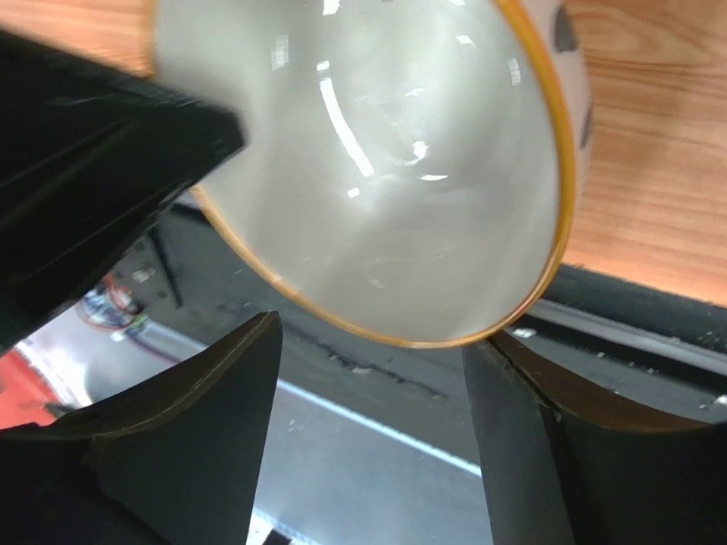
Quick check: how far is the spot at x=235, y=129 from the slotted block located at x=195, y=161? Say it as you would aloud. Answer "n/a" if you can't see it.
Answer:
n/a
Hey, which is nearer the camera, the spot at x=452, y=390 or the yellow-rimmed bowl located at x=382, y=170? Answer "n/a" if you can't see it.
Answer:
The yellow-rimmed bowl located at x=382, y=170.
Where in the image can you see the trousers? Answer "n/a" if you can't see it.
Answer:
n/a
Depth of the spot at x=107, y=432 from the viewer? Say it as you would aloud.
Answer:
Sixty-four millimetres.
